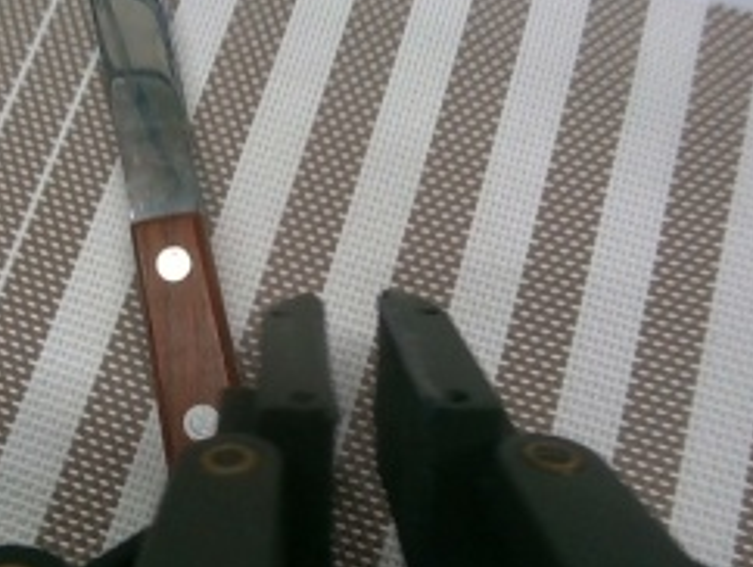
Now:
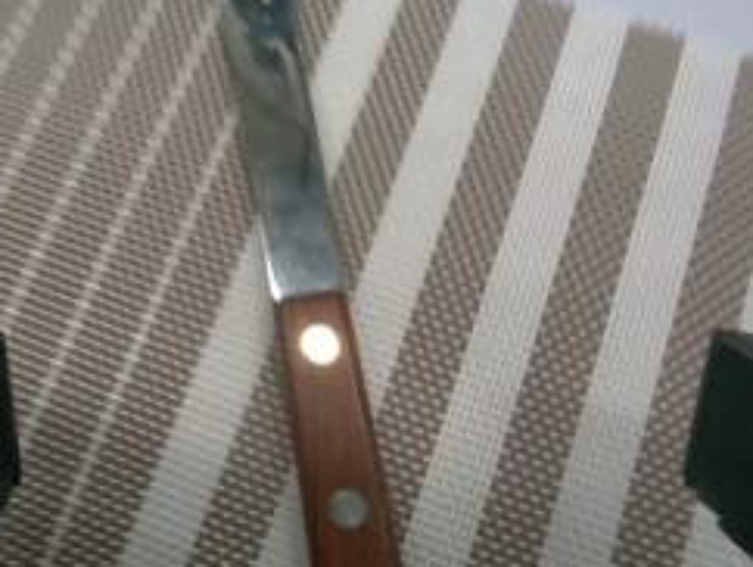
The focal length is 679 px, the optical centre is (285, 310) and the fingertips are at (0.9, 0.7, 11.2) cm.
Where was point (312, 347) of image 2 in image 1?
[166, 268]
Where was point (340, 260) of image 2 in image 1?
[205, 174]
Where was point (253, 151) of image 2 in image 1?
[113, 86]
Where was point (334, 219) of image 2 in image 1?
[195, 135]
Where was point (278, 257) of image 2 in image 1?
[136, 184]
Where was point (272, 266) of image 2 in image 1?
[130, 193]
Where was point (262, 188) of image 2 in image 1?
[123, 117]
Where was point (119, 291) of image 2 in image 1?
out of view
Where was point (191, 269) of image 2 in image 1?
[56, 202]
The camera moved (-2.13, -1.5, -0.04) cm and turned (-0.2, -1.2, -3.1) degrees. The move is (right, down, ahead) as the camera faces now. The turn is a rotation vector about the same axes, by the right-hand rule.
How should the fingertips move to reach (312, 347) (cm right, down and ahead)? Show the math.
Match in image 1: (166, 268)
Lens distortion: small
With the camera's turn undone = (166, 268) rotated by (0.2, 1.2, 3.1) degrees = (183, 260)
Disparity in x = 183 - 312 = -129 px
Pixels from centre = 183 - 285 = -102 px
Depth = (focal length * move right - pixels from centre * move ahead) / disparity = (679 * (-2.13) - (-102) * (-0.04)) / (-129) = (-1446.27 - 4.08) / (-129) = -1450.35 / (-129) = 11.2 cm
Right of the camera = (x - centre x) * depth / focal length = (312 - 285) * 11.2 / 679 = 0.4 cm
Down from the camera = (y - centre y) * depth / focal length = (347 - 310) * 11.2 / 679 = 0.6 cm
Offset = (right, down, depth) - fingertips = (0.4, 0.6, 11.2) - (0.9, 0.7, 11.2) = (-0.5, -0.1, 0.0) cm
If I closed now, would that point be between the fingertips? yes
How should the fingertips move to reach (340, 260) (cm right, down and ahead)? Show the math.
Match in image 1: (205, 174)
Lens distortion: small
With the camera's turn undone = (205, 174) rotated by (0.2, 1.2, 3.1) degrees = (227, 168)
Disparity in x = 227 - 340 = -113 px
Pixels from centre = 227 - 285 = -58 px
Depth = (focal length * move right - pixels from centre * move ahead) / disparity = (679 * (-2.13) - (-58) * (-0.04)) / (-113) = (-1446.27 - 2.32) / (-113) = -1448.59 / (-113) = 12.8 cm
Right of the camera = (x - centre x) * depth / focal length = (340 - 285) * 12.8 / 679 = 1.0 cm
Down from the camera = (y - centre y) * depth / focal length = (260 - 310) * 12.8 / 679 = -0.9 cm
Offset = (right, down, depth) - fingertips = (1.0, -0.9, 12.8) - (0.9, 0.7, 11.2) = (0.1, -1.6, 1.6) cm
If I closed now, would that point be between the fingertips? no
